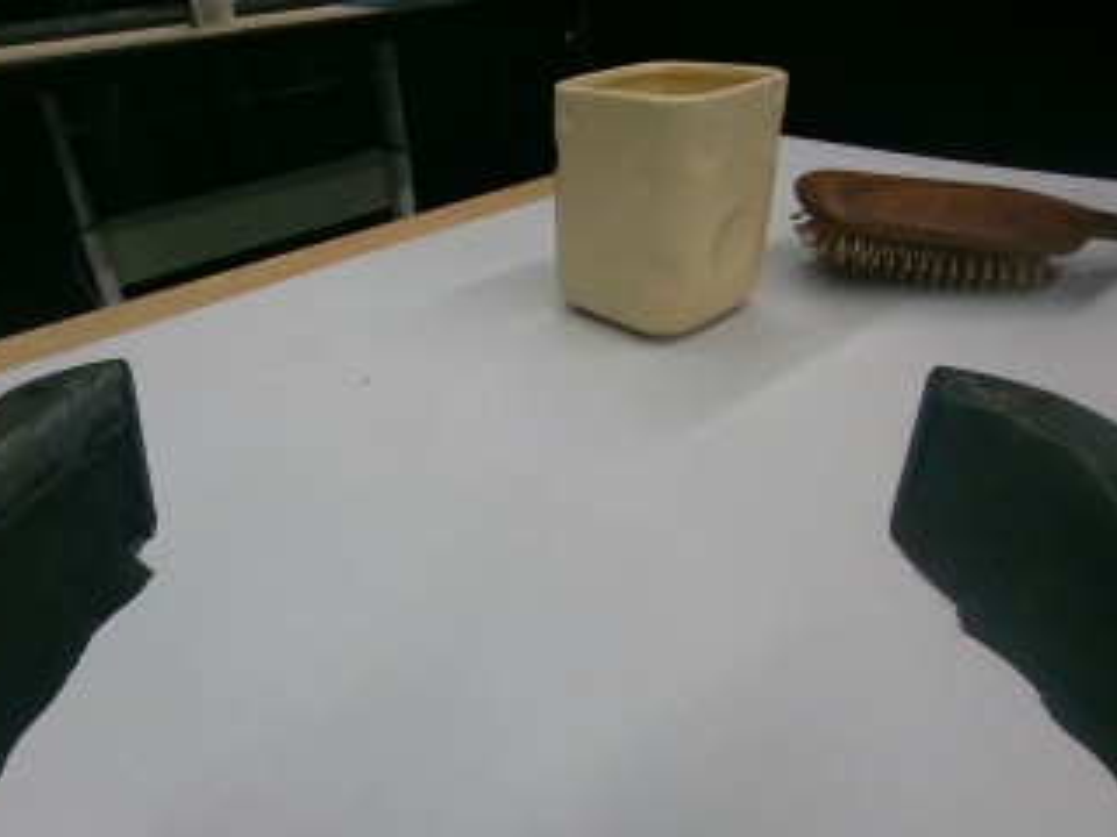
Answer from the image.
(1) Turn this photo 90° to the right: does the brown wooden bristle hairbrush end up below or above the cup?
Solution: below
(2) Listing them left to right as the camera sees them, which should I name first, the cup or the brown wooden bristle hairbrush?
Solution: the cup
